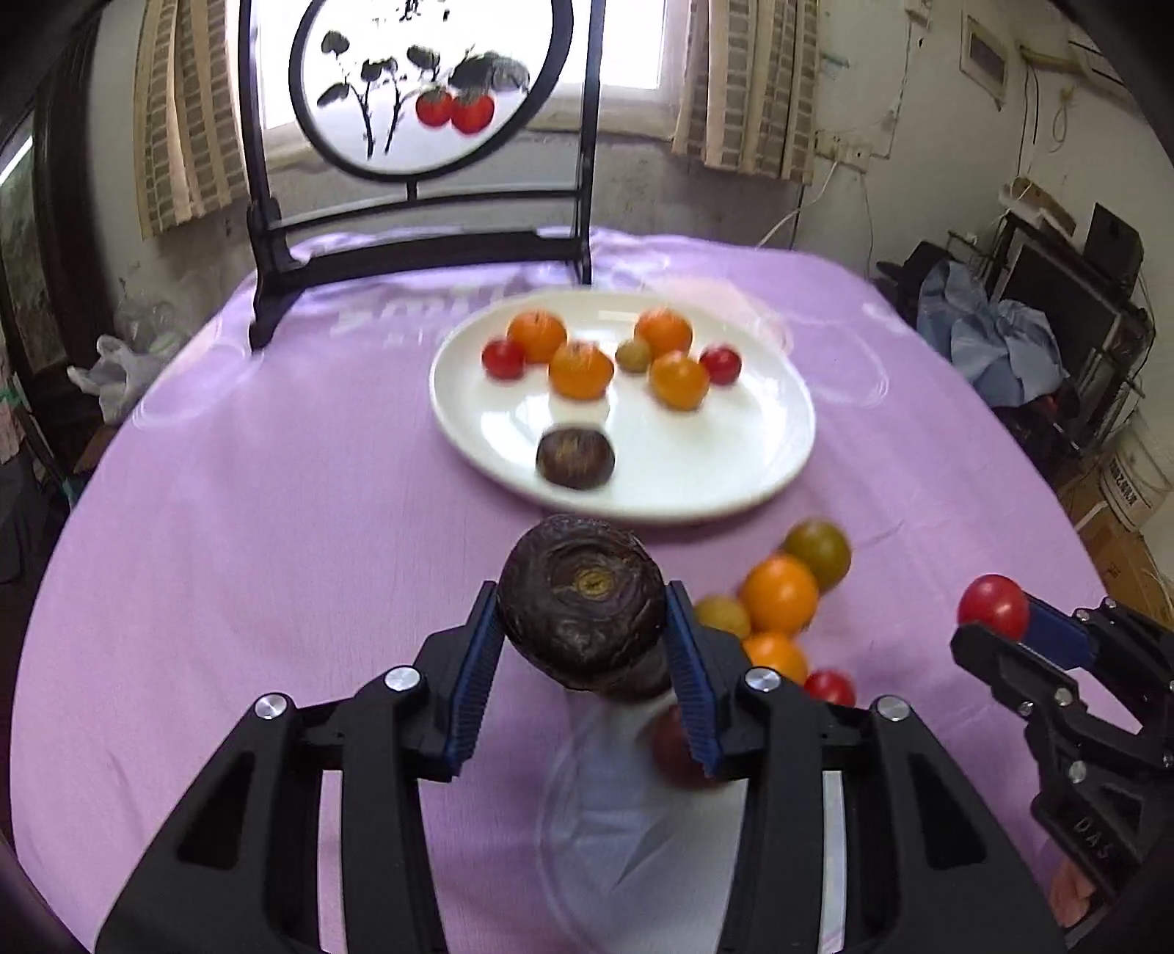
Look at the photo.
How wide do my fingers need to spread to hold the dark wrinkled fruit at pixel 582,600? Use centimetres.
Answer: 4.2 centimetres
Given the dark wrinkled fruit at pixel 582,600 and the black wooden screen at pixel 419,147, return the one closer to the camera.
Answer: the dark wrinkled fruit
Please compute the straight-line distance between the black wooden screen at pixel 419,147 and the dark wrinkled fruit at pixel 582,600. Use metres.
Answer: 0.428 metres
